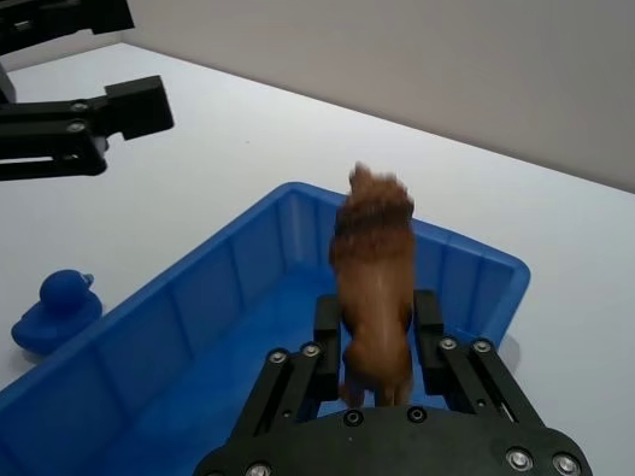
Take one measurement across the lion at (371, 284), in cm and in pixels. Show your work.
Real size ≈ 2.7 cm
Opposite edges: (337, 284), (413, 284)
Size in the image = 413 - 337 = 76 px
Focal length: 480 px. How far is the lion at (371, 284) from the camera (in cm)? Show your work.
Distance from the camera = focal length · real size / size in the image = 480 · 2.7 / 76 = 17.1 cm
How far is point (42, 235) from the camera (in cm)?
41.2
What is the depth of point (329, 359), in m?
0.144
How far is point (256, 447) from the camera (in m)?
0.104
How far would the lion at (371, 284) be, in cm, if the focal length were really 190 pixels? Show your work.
Distance from the camera = focal length · real size / size in the image = 190 · 2.7 / 76 = 6.8 cm
